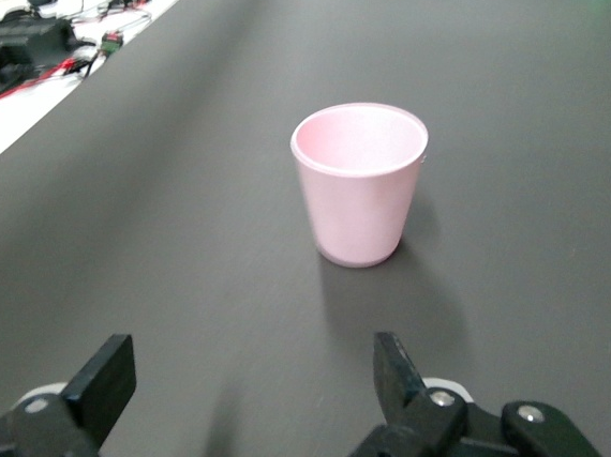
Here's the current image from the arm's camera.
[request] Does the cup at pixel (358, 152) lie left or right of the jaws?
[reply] right
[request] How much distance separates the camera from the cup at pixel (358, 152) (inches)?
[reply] 10.7 inches
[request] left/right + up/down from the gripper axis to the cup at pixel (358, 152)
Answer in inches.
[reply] 2.4 inches to the right; 3.4 inches up
